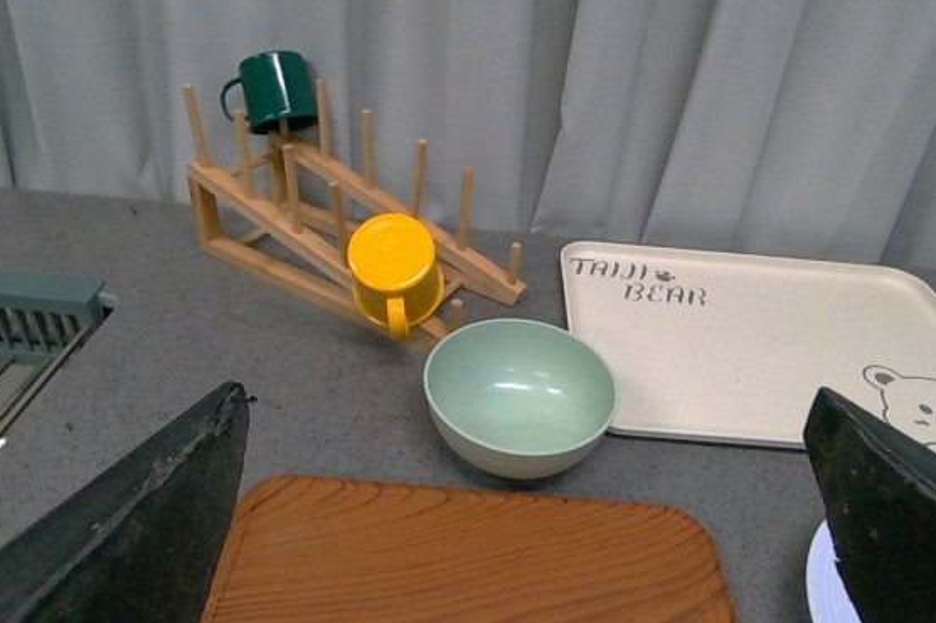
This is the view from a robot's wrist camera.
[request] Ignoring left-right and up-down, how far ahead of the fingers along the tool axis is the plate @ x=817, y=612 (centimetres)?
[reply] Estimated 14.7 cm.
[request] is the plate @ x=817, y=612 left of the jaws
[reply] No
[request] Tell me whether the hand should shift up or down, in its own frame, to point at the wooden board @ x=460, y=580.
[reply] Move the gripper down.
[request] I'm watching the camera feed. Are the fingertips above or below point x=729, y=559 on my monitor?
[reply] The fingertips appear above point x=729, y=559 in the camera image.
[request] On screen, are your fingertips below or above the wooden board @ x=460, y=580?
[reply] In the frame, the fingertips are above the wooden board @ x=460, y=580.
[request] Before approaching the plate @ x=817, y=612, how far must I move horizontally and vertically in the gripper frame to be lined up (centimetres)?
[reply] Move the gripper 18.7 cm to the right and 27.1 cm down.
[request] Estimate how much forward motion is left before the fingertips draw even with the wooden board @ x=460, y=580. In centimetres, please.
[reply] That'd be 17.2 cm.
